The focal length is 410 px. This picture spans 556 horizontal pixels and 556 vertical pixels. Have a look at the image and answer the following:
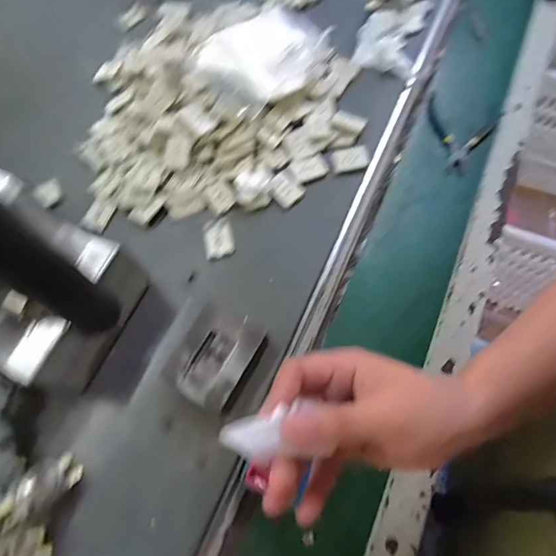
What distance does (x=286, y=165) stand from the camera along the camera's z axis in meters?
0.460

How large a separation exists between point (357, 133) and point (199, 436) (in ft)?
1.190

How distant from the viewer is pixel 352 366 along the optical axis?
0.808 ft

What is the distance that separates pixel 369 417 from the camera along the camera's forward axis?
0.712 ft

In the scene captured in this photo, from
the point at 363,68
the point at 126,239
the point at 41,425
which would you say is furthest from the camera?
the point at 363,68

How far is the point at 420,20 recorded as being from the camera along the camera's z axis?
0.524 m

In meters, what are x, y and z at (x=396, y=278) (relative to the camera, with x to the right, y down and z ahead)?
(0.136, 0.001, 0.465)

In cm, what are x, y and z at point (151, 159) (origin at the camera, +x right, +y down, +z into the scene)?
(-14.2, -13.4, 46.2)

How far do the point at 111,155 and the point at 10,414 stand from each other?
0.284 m

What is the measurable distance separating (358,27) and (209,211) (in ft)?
1.053

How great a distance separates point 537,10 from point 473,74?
14.3cm

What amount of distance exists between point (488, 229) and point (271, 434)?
37.2 centimetres

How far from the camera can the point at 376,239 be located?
47.8cm

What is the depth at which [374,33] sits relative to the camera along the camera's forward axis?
513 millimetres

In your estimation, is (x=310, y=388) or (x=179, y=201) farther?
(x=179, y=201)

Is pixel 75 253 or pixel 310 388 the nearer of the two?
pixel 310 388

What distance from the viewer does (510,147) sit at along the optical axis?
1.627 ft

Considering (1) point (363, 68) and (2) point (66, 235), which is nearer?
(2) point (66, 235)

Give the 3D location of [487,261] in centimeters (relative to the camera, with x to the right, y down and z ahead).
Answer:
(23.1, -1.8, 44.1)

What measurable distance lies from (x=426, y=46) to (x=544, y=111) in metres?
0.407

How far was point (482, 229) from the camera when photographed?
456 mm

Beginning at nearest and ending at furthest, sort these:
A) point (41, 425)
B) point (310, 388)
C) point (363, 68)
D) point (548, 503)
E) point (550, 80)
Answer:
point (310, 388) → point (548, 503) → point (41, 425) → point (363, 68) → point (550, 80)

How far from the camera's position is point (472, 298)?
42.9 centimetres
